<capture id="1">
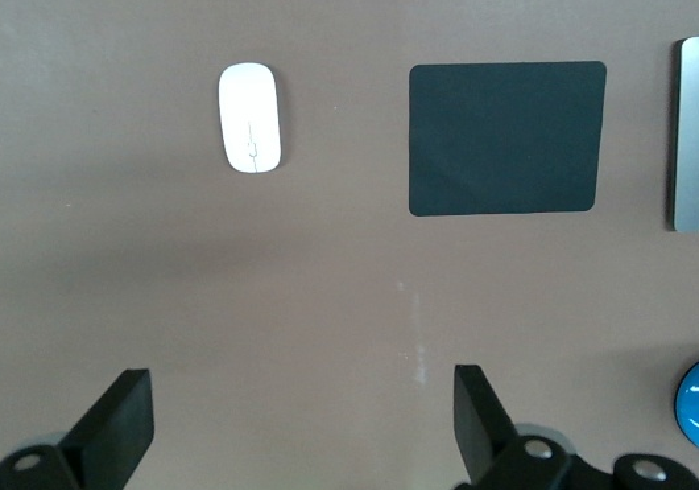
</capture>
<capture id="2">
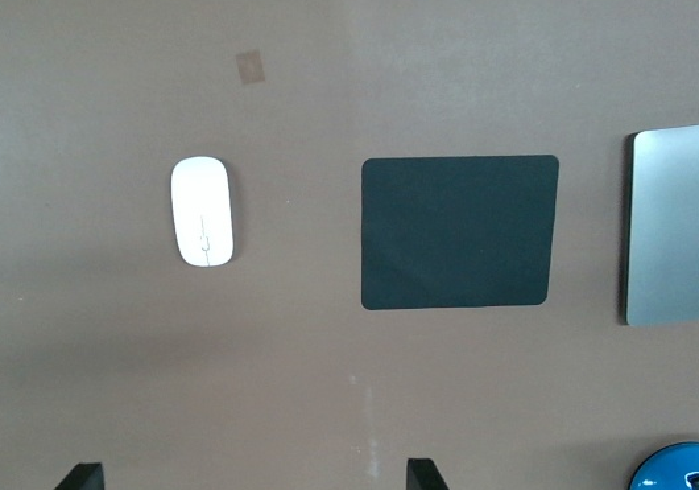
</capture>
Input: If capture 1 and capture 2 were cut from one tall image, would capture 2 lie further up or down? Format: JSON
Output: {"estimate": "up"}
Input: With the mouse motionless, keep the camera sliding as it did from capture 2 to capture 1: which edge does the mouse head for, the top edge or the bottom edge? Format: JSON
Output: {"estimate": "the top edge"}
